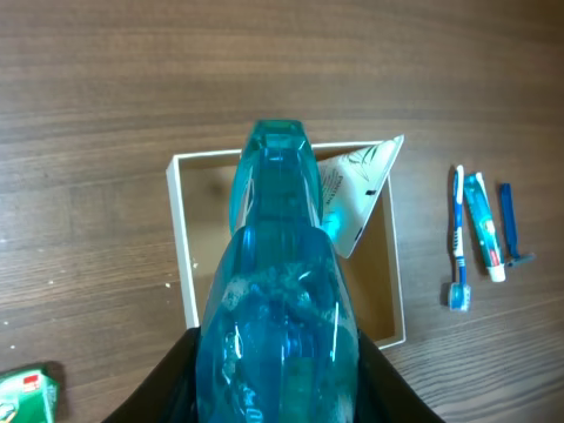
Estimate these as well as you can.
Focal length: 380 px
camera range to the spot at (103, 129) - 358 millimetres
camera range to the spot at (508, 150) - 524 millimetres
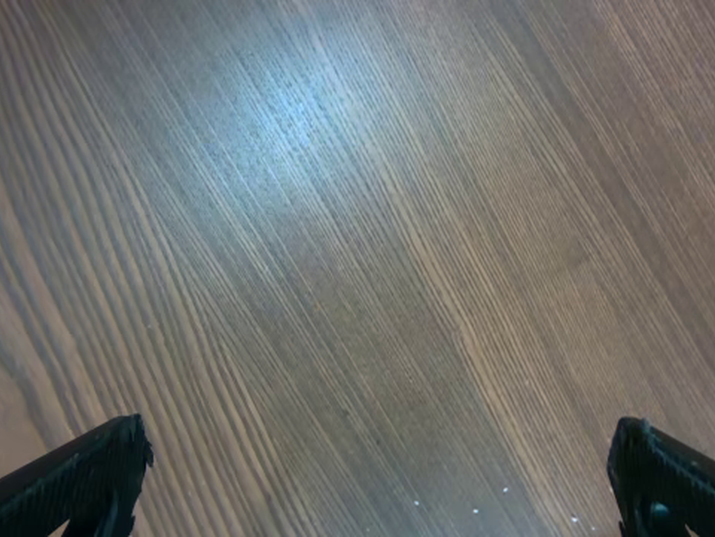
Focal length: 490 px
camera range to the spot at (455, 434) - 290 millimetres
camera range to the spot at (577, 484) - 293 millimetres
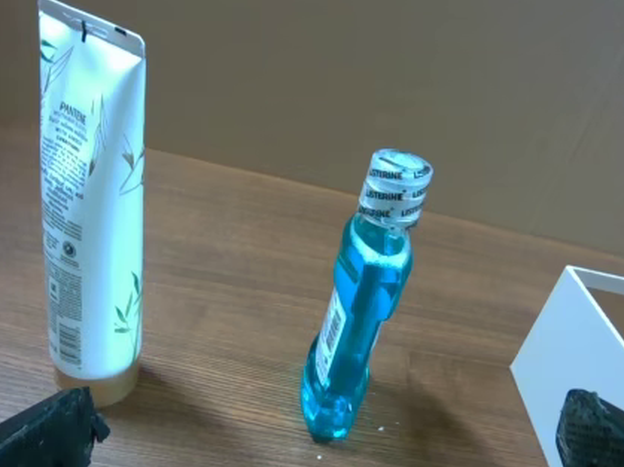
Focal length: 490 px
camera range to the spot at (325, 106) - 579 millimetres
camera range to the spot at (297, 48) - 550 millimetres
